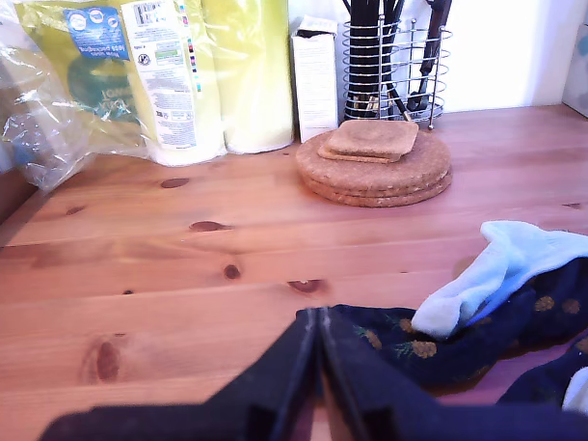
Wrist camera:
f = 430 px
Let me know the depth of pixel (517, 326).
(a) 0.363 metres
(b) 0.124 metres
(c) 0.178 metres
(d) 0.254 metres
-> d
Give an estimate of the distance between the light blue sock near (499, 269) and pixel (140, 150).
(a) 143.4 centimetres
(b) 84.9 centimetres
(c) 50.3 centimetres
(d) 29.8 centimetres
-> c
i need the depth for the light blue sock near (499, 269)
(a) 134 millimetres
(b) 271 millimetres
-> b
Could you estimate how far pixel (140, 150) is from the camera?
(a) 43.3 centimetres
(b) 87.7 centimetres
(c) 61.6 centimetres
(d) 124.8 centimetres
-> c
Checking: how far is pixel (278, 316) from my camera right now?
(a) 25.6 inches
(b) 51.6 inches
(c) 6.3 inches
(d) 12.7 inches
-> d
